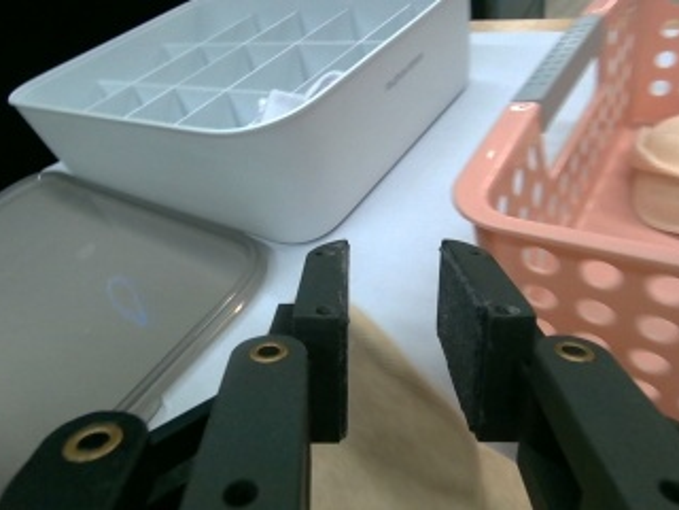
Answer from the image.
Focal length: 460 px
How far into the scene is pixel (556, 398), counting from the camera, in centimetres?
It's 6.0 centimetres away.

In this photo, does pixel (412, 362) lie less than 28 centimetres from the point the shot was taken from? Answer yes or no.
yes

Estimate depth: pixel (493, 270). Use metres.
Around 0.088 metres.

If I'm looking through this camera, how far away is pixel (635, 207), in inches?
8.3 inches from the camera.

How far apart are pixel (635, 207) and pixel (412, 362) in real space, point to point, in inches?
About 5.1 inches, straight-line.

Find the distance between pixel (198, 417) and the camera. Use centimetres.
Roughly 6.8 centimetres from the viewpoint.

